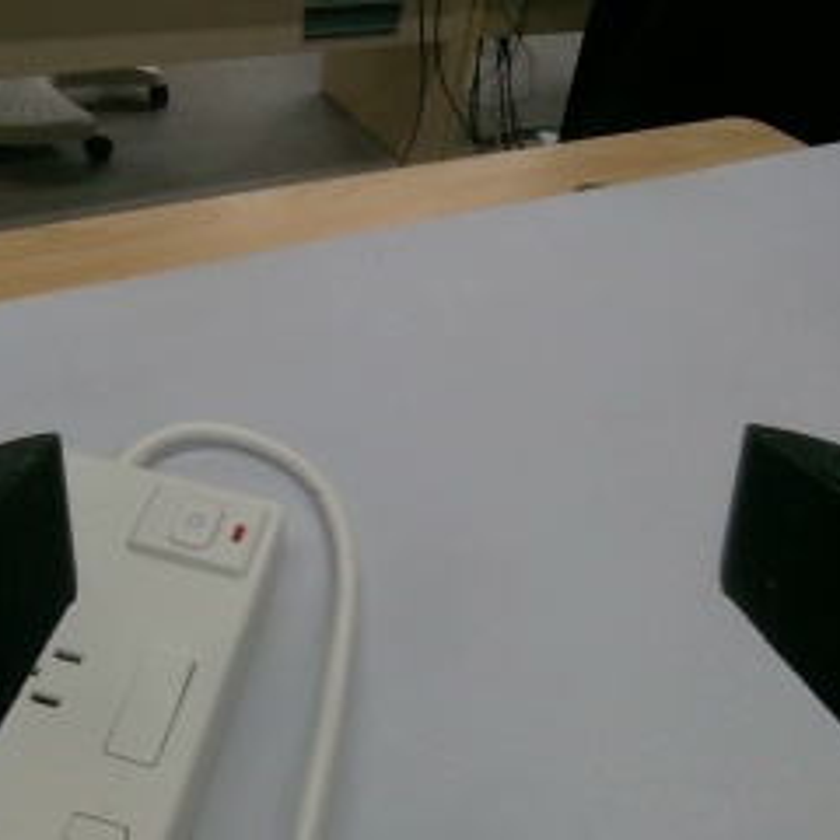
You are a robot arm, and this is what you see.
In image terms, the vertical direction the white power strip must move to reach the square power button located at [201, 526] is up.
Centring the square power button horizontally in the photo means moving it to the right.
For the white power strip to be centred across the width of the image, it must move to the right.
